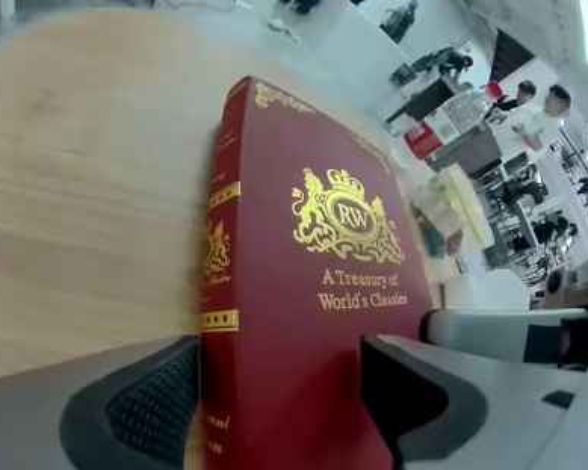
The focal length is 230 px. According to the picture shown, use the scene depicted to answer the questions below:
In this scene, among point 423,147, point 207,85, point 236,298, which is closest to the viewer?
point 236,298

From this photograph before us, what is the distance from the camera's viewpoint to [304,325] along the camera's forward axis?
0.091 metres

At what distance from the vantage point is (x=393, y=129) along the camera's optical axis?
2.207 metres

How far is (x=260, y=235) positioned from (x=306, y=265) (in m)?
0.024

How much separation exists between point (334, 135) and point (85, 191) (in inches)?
6.11

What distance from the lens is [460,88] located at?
5.098 ft

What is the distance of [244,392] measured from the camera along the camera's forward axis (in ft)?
0.273

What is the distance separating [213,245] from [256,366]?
59mm

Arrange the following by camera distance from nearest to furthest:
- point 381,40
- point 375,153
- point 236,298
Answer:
point 236,298 → point 375,153 → point 381,40

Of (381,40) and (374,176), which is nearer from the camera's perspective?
(374,176)

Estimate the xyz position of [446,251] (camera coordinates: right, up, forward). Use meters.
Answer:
(0.245, -0.028, 0.331)

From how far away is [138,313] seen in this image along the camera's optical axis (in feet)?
0.321

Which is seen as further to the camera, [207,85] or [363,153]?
[207,85]

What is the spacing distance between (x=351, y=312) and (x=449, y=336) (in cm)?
5.7

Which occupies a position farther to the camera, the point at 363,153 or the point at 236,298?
the point at 363,153

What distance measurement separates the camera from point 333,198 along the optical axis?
121mm

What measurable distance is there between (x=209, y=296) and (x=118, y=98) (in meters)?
0.162

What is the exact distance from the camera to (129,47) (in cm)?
14.7

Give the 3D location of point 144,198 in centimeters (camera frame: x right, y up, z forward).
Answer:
(-8.9, 2.1, 12.0)

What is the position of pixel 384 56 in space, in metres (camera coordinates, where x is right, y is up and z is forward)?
(0.943, 1.803, 1.877)

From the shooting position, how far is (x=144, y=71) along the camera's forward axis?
0.489ft

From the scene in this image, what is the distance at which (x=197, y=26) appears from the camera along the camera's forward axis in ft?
0.721
